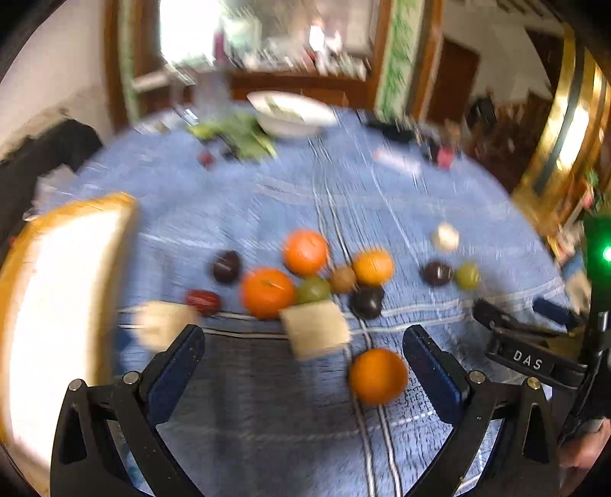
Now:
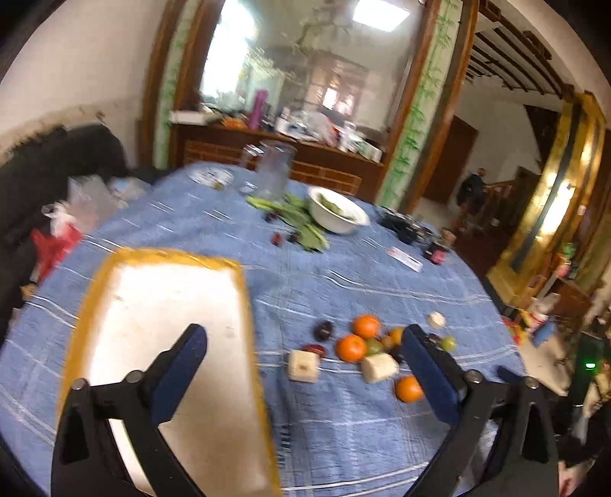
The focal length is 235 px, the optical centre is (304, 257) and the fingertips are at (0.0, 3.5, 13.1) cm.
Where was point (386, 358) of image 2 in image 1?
[326, 312]
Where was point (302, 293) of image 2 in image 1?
[208, 215]
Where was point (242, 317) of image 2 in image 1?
[109, 262]
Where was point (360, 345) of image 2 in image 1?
[276, 287]
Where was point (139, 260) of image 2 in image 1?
[51, 226]
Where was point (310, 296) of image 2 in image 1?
[225, 219]
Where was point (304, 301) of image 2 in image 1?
[212, 226]
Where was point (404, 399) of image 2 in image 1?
[371, 396]
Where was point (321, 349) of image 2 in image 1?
[210, 299]
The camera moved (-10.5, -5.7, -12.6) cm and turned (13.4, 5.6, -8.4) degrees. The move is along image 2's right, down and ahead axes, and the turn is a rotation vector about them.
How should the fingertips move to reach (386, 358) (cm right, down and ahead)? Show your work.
Match in image 1: (326, 312)
Lens distortion: too large to triangulate
Depth by eye ~ 25.1 cm
Right of the camera ~ 9.8 cm
Down from the camera ~ 12.1 cm
From the fingertips = (right, down, depth) - fingertips = (9.8, 12.1, 25.1) - (0.0, 3.5, 13.1) = (9.8, 8.6, 12.0) cm
Between the fingers? no
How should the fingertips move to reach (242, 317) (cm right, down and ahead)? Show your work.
Match in image 1: (109, 262)
Lens distortion: too large to triangulate
Depth by eye ~ 27.3 cm
Right of the camera ~ -7.5 cm
Down from the camera ~ 7.2 cm
From the fingertips = (right, down, depth) - fingertips = (-7.5, 7.2, 27.3) - (0.0, 3.5, 13.1) = (-7.5, 3.7, 14.2) cm
Between the fingers? no
